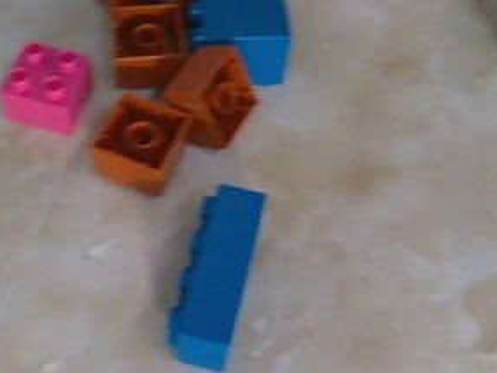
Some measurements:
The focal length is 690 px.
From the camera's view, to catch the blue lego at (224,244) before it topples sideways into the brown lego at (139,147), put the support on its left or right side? Left.
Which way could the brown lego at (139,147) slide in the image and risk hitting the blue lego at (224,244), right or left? Right.
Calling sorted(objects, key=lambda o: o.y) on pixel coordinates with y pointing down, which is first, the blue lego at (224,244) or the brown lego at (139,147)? The brown lego.
